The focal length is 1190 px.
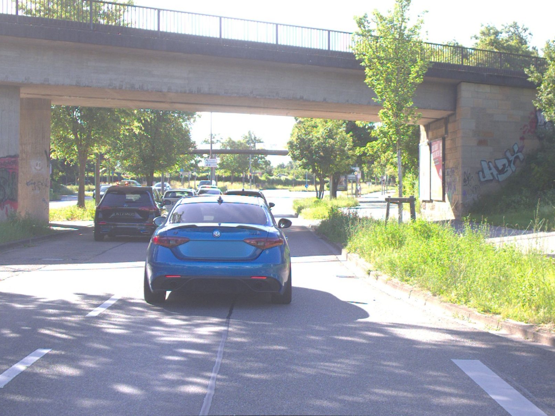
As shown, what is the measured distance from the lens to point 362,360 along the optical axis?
35.1ft

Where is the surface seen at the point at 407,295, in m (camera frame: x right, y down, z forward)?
(1.95, 1.31, 17.89)

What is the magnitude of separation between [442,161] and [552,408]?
47.4 metres

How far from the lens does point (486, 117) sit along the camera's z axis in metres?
47.8

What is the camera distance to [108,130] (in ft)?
185

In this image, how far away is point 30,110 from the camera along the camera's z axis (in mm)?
36171

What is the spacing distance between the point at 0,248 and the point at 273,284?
12.4m

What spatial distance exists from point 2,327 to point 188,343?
2393 mm

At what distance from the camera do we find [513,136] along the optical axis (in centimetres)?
4901

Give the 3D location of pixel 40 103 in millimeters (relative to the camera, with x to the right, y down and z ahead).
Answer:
(-8213, -3590, 41022)

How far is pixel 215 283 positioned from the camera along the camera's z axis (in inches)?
550

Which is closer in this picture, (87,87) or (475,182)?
(87,87)

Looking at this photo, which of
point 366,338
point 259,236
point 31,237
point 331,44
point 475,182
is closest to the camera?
point 366,338

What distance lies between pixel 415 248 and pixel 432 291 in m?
5.00

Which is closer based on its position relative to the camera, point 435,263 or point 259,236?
point 259,236

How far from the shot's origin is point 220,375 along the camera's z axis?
31.4 ft

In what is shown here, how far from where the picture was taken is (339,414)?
7980mm

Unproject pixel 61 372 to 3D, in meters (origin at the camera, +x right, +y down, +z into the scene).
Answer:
(-1.75, 1.32, 9.58)

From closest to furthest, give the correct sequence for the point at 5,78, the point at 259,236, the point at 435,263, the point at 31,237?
the point at 259,236 < the point at 435,263 < the point at 31,237 < the point at 5,78

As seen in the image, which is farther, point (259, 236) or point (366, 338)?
point (259, 236)

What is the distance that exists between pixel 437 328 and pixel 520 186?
120ft

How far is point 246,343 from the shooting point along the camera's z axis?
11.6 metres

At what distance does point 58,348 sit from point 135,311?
3561 millimetres
